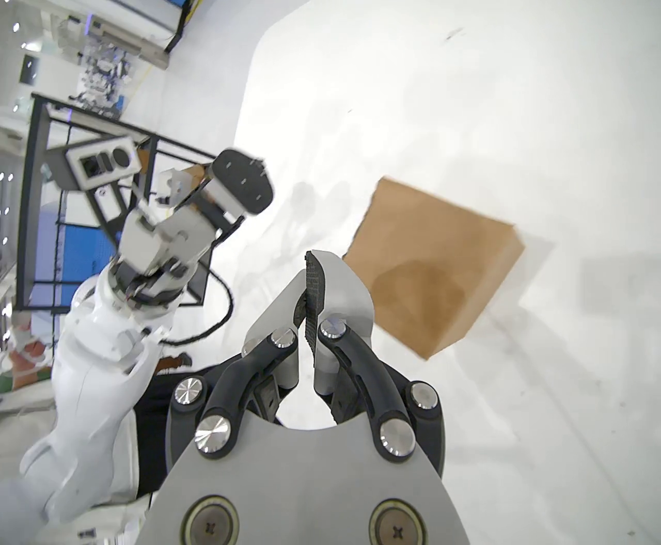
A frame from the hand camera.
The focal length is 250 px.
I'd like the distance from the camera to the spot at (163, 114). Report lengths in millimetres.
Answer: ~3008 mm
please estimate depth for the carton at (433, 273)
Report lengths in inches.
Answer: ~5.1 in
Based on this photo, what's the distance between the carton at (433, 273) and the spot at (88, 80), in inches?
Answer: ~204.1 in
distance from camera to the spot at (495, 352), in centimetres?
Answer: ~17.2 cm
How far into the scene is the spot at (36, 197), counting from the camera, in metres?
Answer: ~0.931 m
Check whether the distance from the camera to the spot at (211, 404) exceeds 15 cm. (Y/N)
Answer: N
